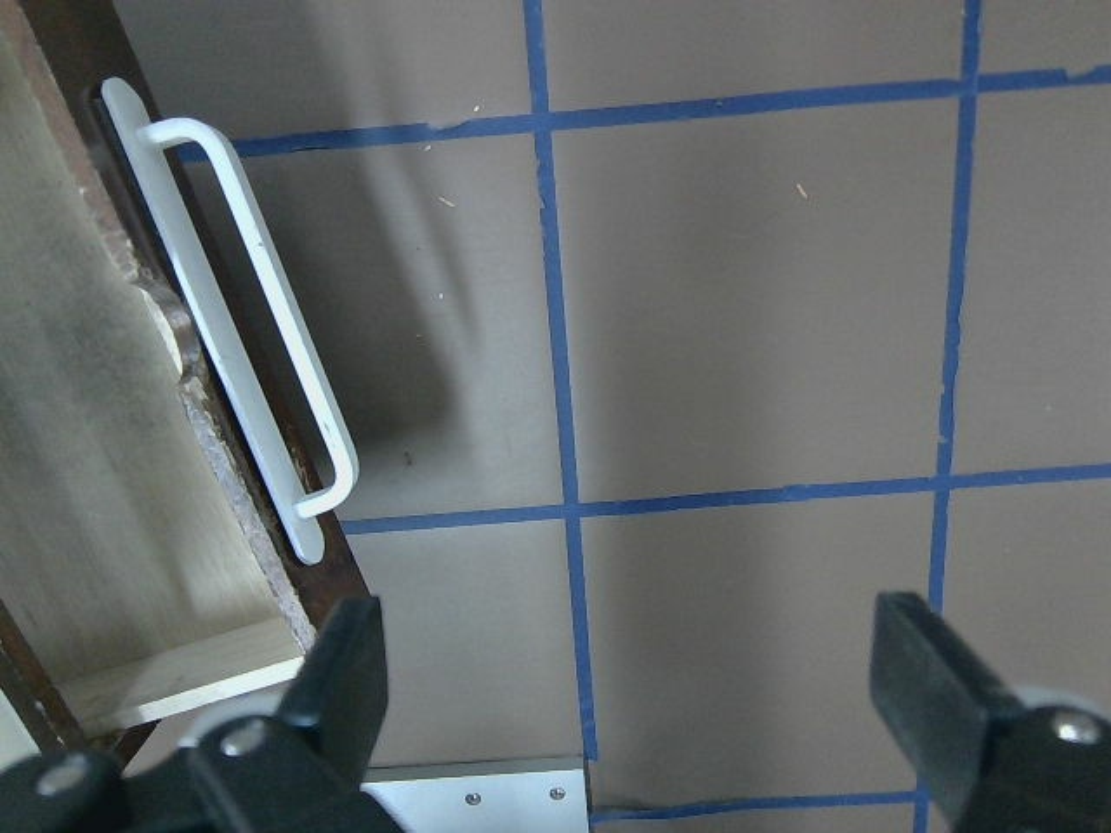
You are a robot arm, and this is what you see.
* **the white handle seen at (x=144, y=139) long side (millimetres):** 163
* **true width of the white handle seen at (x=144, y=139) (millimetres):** 36
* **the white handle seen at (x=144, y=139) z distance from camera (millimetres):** 304
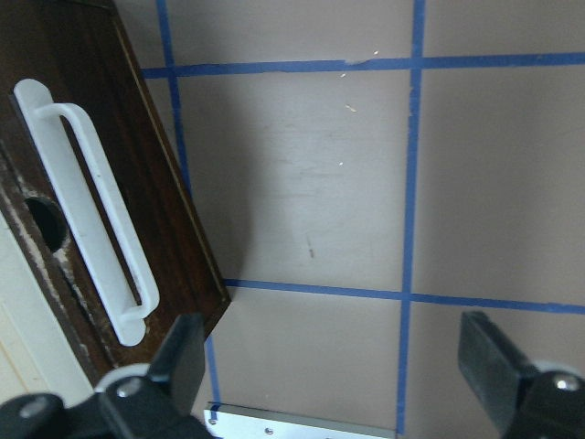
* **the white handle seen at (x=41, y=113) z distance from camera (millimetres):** 286
